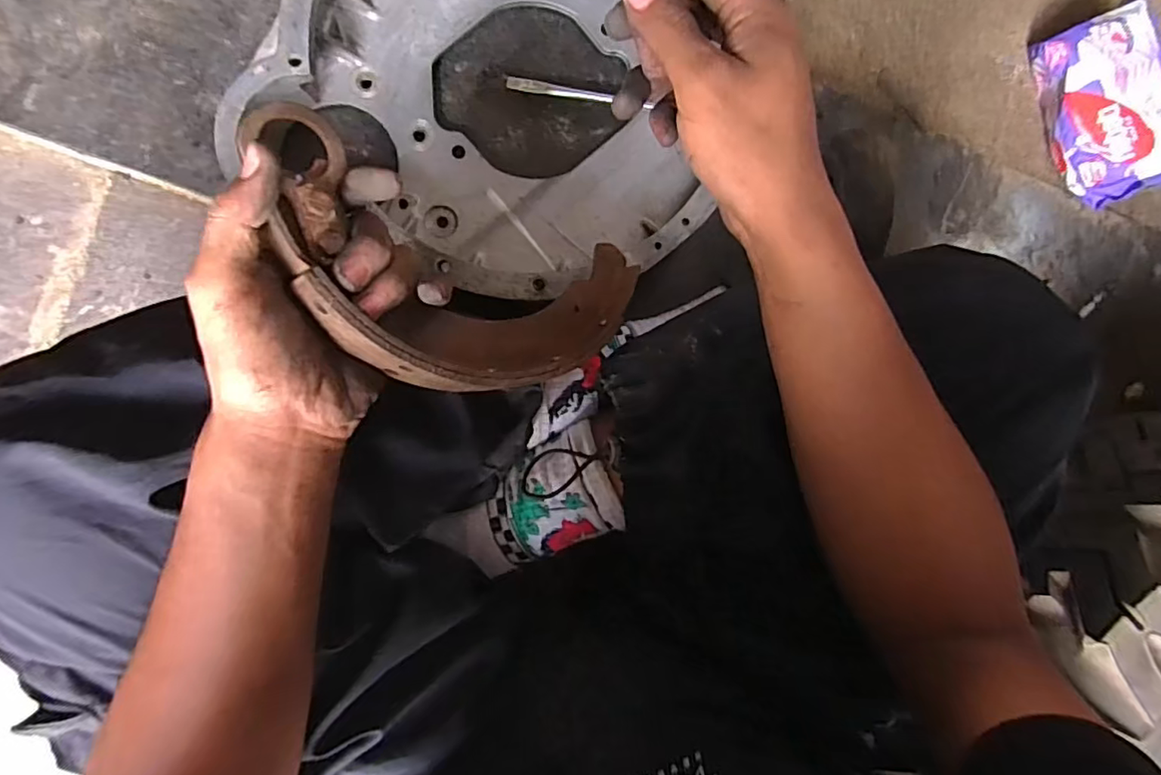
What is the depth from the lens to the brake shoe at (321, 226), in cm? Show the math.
Opposite edges: (236, 138), (625, 313)
Actual size parallel to the image plane ≈ 23.9 cm
Size in pixels = √((625 − 236)² + (313 − 138)²) = 427 px
Focal length ≈ 580 px
Depth = focal length × actual size ÷ size in pixels = 580 × 23.9 ÷ 427 = 32.5 cm
